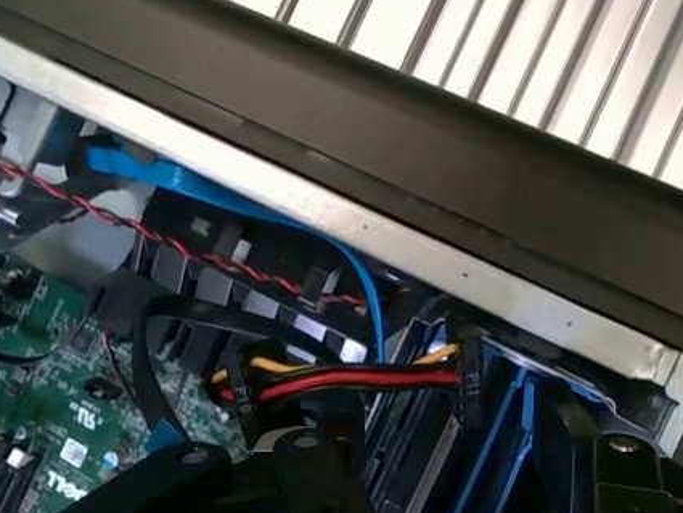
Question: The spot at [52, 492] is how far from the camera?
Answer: About 35.6 cm.

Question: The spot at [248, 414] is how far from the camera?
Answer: About 13.9 cm.

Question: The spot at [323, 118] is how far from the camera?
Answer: About 16.6 cm.

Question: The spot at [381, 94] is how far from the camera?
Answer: About 16.4 cm.

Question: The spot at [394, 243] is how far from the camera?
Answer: About 16.2 cm.

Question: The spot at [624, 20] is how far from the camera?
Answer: About 31.1 cm.

